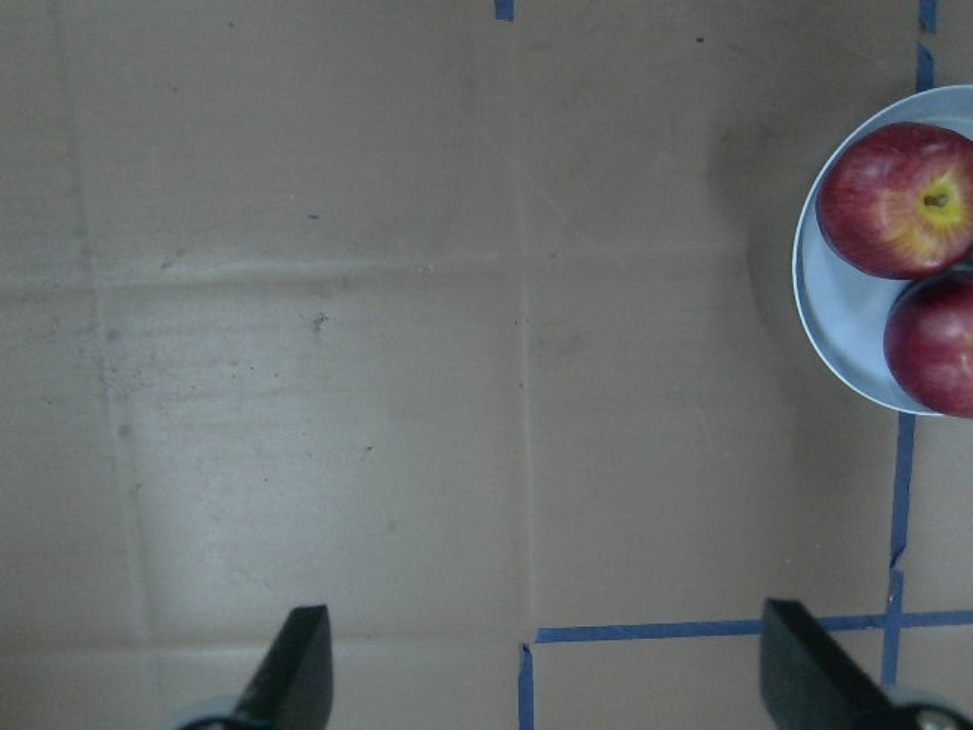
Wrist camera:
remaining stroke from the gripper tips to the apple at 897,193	19.1 centimeters.
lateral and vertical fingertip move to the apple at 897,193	Right 18.5 centimeters; up 12.4 centimeters.
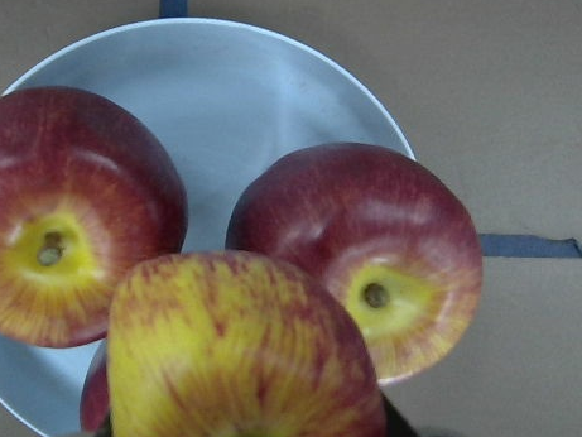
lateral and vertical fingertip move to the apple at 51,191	Left 5.1 centimeters; up 5.8 centimeters.
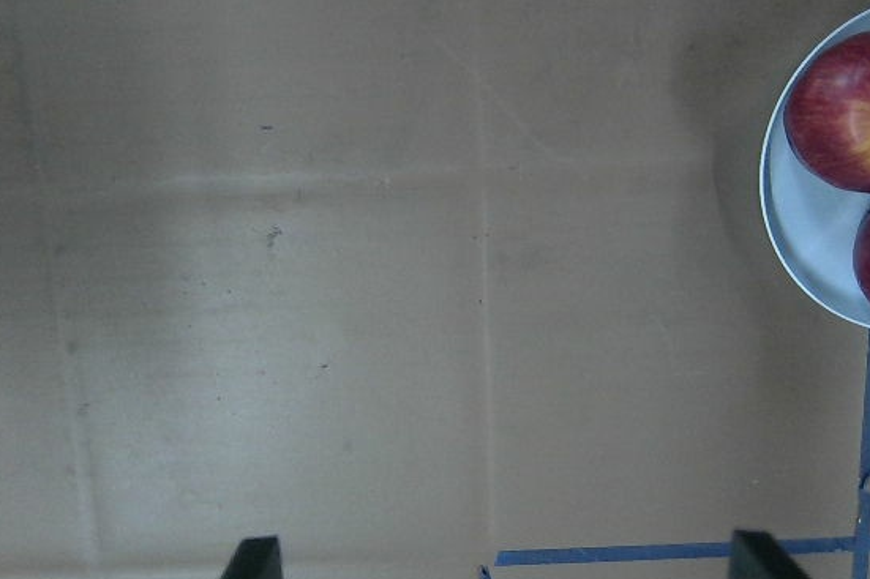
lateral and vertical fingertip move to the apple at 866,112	Right 18.5 centimeters; up 12.3 centimeters.
